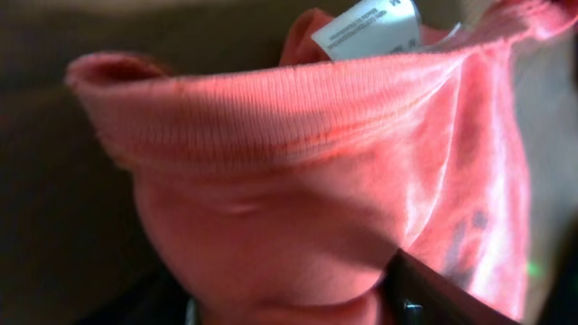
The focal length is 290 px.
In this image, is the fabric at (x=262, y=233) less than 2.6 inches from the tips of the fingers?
Yes.

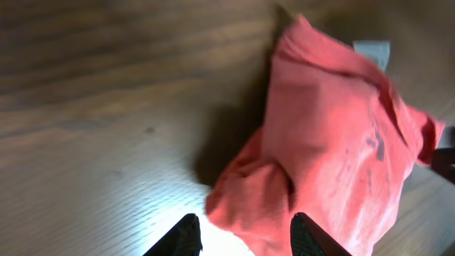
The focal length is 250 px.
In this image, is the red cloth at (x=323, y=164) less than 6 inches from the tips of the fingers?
Yes.

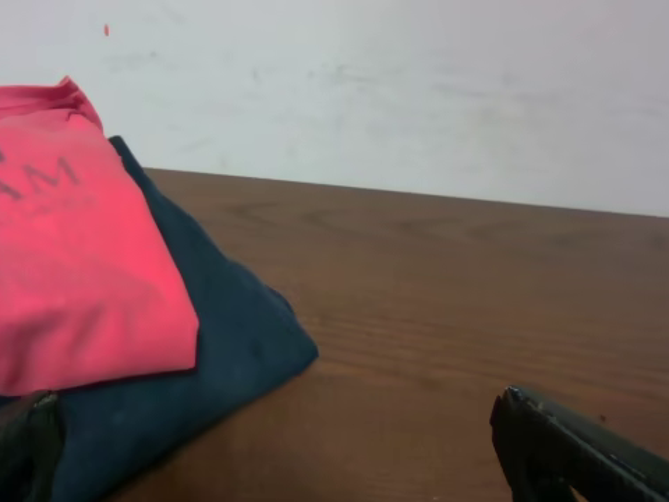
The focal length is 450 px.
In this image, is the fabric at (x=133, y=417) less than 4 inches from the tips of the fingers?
No.

